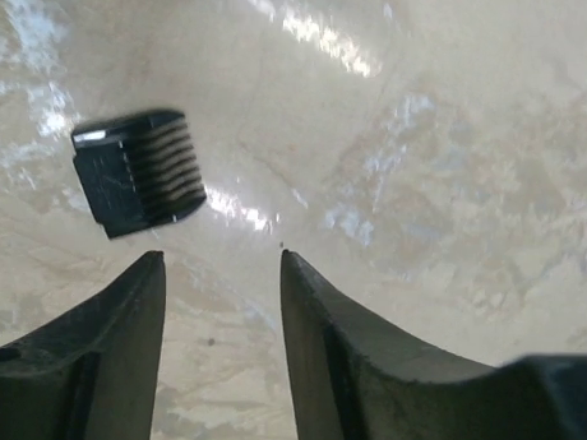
The comb at [135, 162] closer than 0.1 m to the fingertips?

Yes

